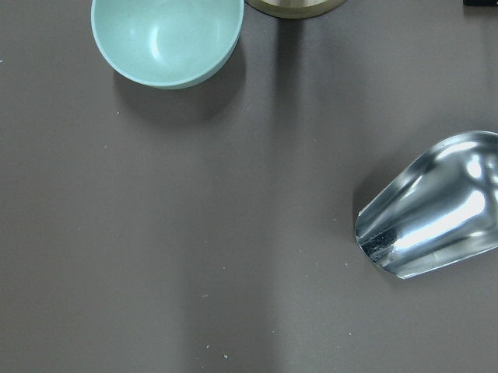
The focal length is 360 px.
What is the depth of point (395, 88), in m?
0.339
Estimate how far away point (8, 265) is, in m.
0.366
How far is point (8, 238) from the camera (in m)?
0.368
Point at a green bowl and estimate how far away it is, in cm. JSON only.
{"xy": [163, 39], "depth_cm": 35.8}
